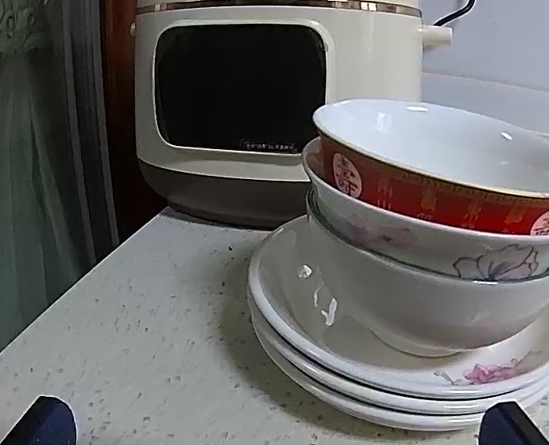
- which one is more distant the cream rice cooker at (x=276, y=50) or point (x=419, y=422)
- The cream rice cooker at (x=276, y=50).
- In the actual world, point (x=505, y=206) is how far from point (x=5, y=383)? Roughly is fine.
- 0.22 m.
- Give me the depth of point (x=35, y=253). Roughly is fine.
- 0.57 m.
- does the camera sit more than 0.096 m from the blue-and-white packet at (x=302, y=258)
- I'd need a view that shows the blue-and-white packet, and this one doesn't.
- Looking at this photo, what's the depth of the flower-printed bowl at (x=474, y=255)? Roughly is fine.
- 0.13 m.
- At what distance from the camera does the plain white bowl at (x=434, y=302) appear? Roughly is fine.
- 0.15 m.
